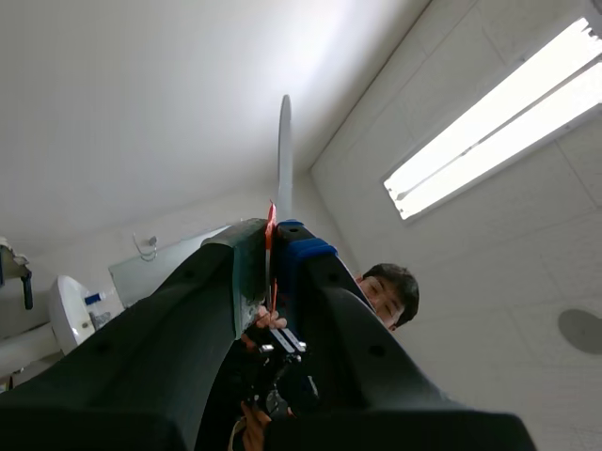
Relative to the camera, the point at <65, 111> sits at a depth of 121.8 centimeters.
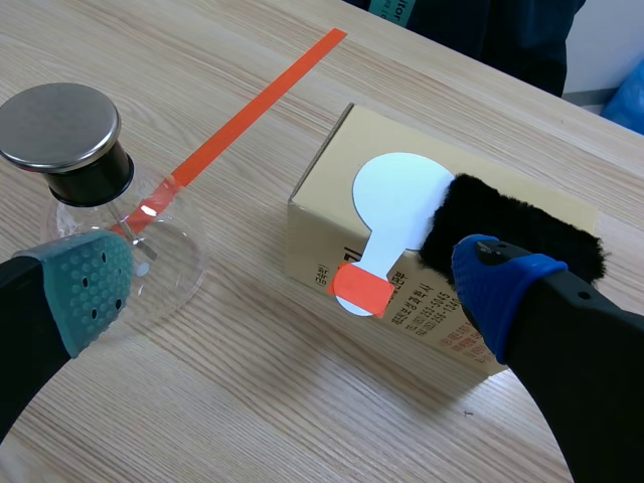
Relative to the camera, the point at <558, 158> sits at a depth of 42.6 centimeters.
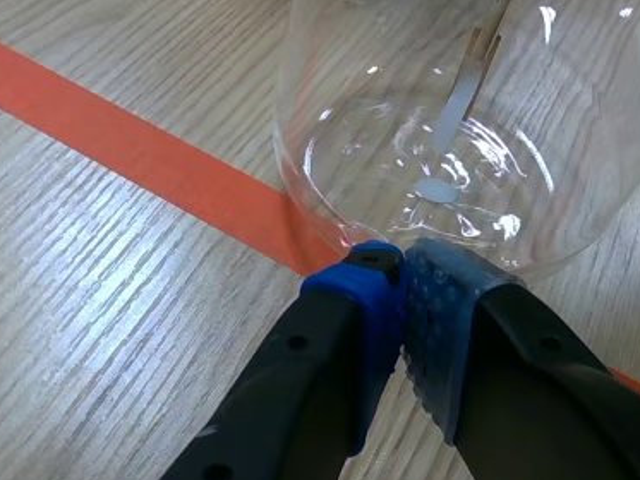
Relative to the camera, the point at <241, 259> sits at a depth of 17.3 centimeters.
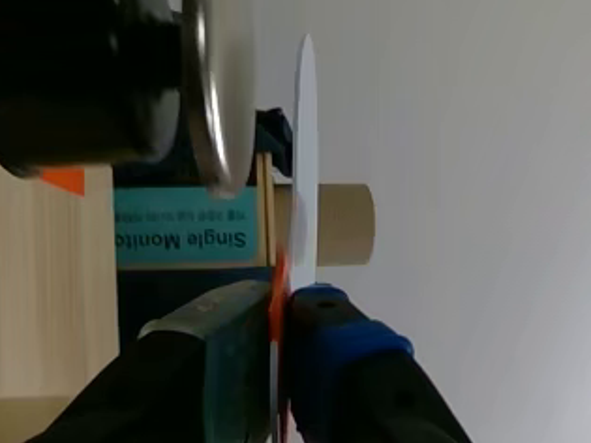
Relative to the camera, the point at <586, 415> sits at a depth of 151.6 centimeters.
